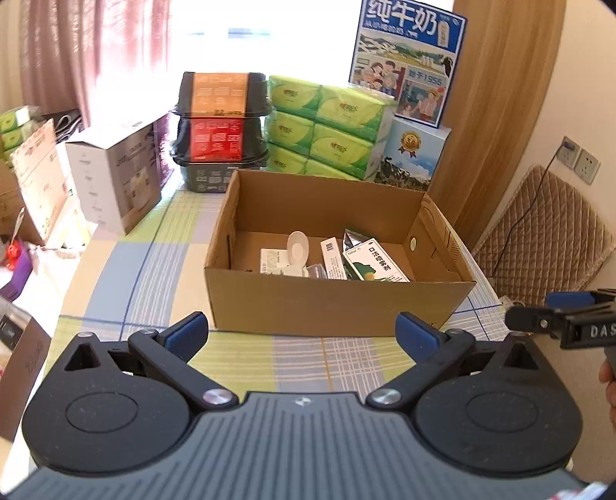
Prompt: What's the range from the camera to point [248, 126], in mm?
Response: Roughly 517 millimetres

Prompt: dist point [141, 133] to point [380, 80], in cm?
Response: Roughly 49.0 centimetres

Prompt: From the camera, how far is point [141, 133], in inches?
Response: Roughly 16.5 inches

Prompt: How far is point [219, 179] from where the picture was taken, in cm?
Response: Roughly 57.1 centimetres

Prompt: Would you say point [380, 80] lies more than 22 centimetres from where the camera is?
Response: Yes

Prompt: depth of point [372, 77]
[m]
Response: Roughly 0.527 metres

